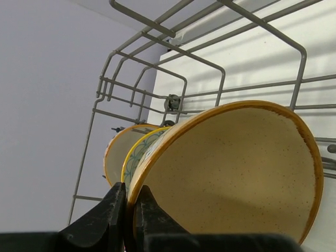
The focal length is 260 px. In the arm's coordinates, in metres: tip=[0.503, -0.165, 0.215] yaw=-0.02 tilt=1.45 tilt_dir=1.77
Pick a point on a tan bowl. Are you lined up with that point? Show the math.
Tan bowl: pixel (233, 176)
Where the gripper would land, going straight down: (311, 217)
Gap right in the image ≈ 0.023 m (measured parallel to the ground, though from here the point appears left of the landing spot)
Gap up in the image ≈ 0.009 m
Image right, in the arm's axes = (cos(yaw), sin(yaw)) = (cos(-0.02), sin(-0.02)) = (1.000, -0.020)
Image up, in the arm's axes = (-sin(yaw), cos(yaw)) = (0.020, 1.000)
Move = gap right * image right + gap up * image up = 0.023 * (1.000, -0.020) + 0.009 * (0.020, 1.000) = (0.023, 0.009) m
Target = tip + move = (0.503, -0.165) + (0.023, 0.009) = (0.526, -0.156) m
Length of the move = sqrt(0.023^2 + 0.009^2) = 0.025 m
Lined up (within 0.02 m)? 0.025 >= 0.02, so no
